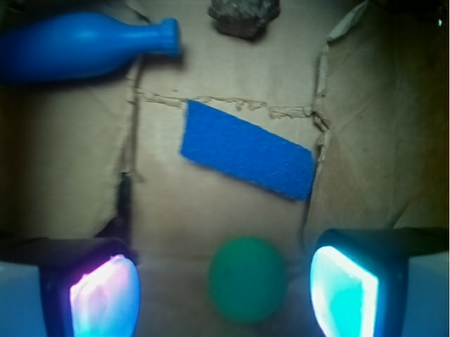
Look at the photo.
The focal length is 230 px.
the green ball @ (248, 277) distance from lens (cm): 11
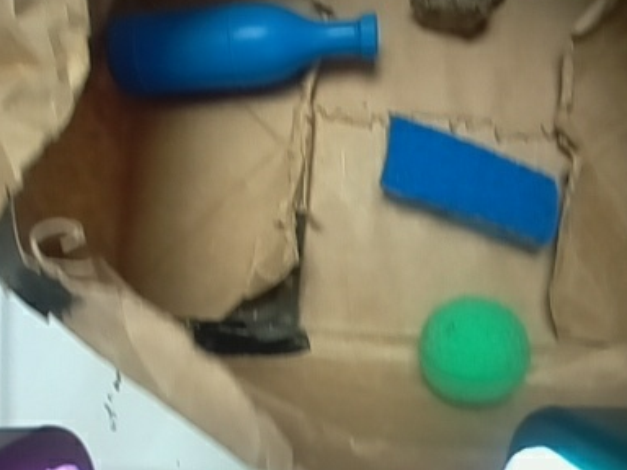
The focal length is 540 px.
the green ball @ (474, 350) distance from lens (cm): 19
